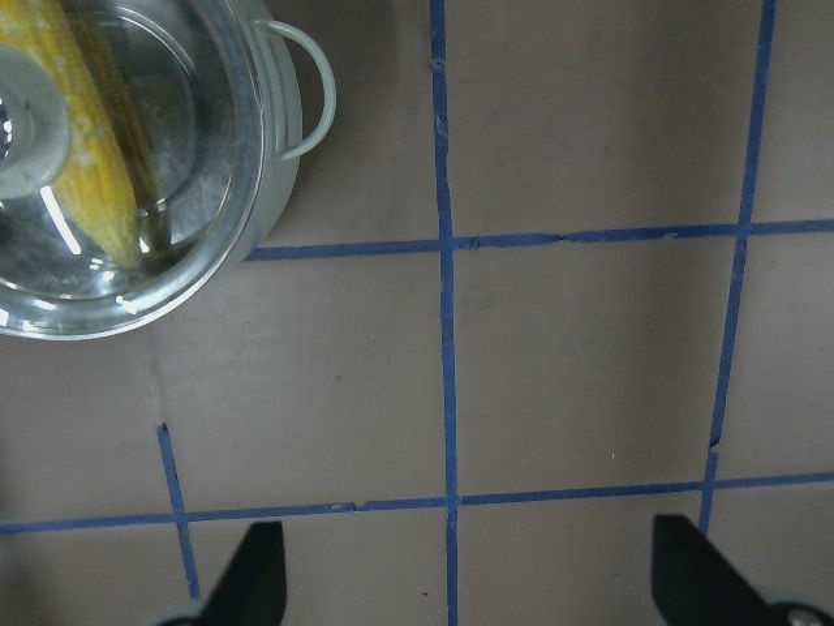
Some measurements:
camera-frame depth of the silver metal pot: 38.1 centimeters
